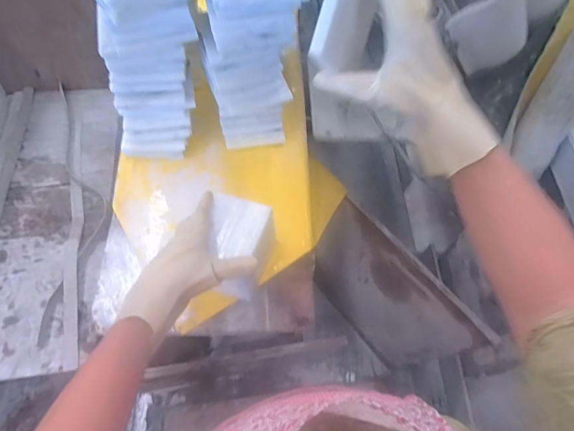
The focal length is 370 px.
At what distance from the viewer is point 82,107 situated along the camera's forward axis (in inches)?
53.16

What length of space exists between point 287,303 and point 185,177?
267 mm

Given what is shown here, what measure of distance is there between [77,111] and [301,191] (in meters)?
1.124

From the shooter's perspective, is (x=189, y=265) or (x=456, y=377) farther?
(x=456, y=377)

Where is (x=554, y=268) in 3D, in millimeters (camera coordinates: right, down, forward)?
(205, 41, 293)

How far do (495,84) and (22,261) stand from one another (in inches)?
50.47

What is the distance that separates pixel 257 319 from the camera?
20.37 inches

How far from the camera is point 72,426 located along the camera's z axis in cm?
27.0

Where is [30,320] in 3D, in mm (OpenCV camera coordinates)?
(-697, 285, 1009)

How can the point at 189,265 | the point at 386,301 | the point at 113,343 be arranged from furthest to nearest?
the point at 386,301
the point at 189,265
the point at 113,343

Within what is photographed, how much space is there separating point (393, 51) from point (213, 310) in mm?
388

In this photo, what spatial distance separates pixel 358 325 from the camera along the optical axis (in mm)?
1251

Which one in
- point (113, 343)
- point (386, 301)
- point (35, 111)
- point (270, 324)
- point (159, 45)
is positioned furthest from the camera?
point (35, 111)

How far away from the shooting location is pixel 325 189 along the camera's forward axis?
2.510 feet

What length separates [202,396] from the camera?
1.149 m

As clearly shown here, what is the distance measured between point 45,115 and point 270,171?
45.01 inches

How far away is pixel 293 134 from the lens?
0.648m

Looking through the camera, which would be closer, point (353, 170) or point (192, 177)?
point (192, 177)

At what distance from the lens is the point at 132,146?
59.9 centimetres

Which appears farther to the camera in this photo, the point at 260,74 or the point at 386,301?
the point at 386,301

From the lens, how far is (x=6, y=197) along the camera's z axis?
118.2 cm

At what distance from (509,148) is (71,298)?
112.5 centimetres

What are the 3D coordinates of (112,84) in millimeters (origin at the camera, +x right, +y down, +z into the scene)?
(-246, -185, 515)
